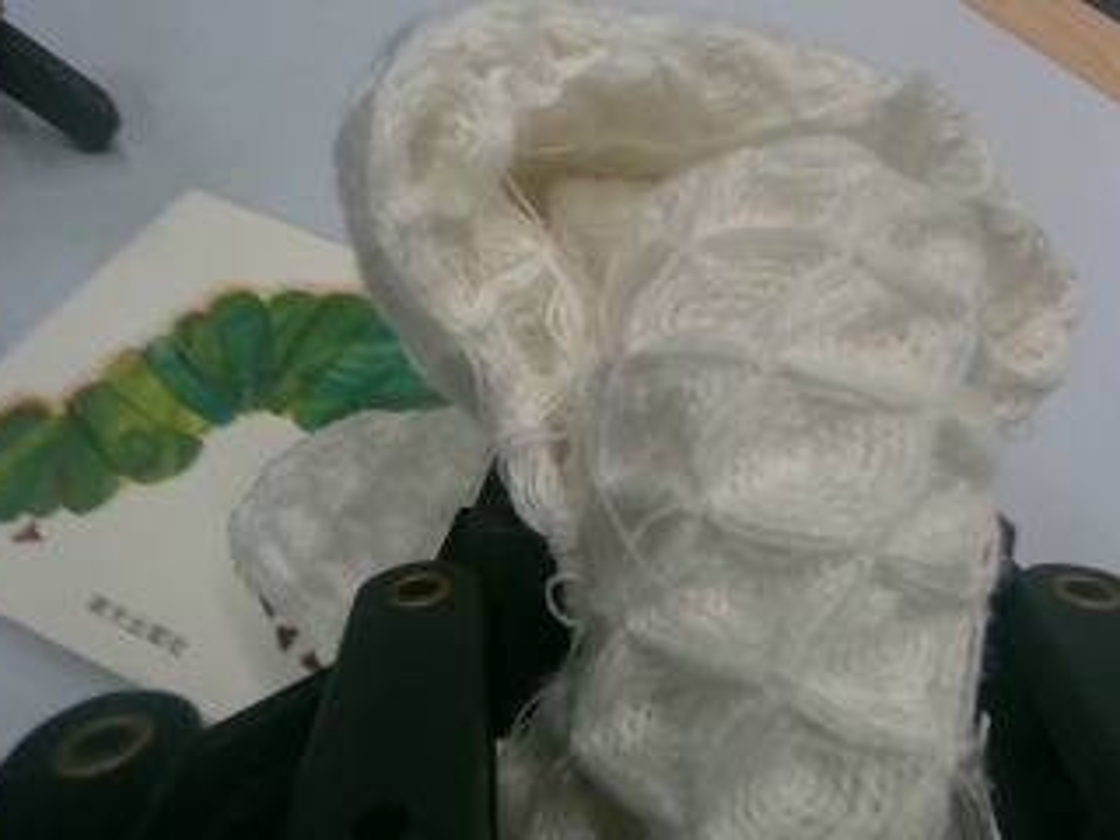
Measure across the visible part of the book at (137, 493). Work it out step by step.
Physical size ≈ 12.9 cm
Endpoints: (65, 645), (268, 222)
Size in pixels = √((268 - 65)² + (645 - 222)²) = 469 px
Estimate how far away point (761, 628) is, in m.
0.060
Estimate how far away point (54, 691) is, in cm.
17.5
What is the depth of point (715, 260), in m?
0.071
